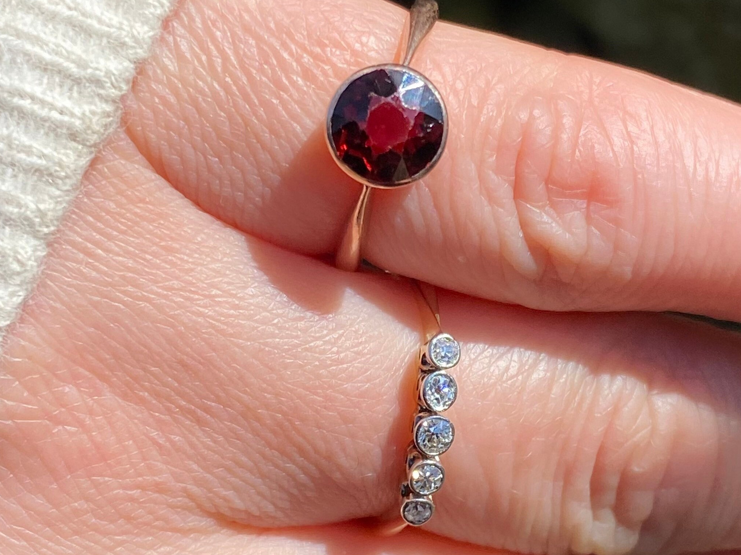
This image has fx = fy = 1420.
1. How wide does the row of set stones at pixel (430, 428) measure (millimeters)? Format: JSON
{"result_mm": 3}
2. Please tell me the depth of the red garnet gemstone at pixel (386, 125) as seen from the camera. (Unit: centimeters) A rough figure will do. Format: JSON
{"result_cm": 11}
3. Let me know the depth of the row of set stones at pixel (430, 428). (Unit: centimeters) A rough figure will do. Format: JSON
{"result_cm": 11}
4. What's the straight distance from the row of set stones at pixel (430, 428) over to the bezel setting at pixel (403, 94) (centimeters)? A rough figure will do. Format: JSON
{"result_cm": 3}
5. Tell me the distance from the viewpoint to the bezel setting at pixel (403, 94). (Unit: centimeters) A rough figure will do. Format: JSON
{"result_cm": 11}
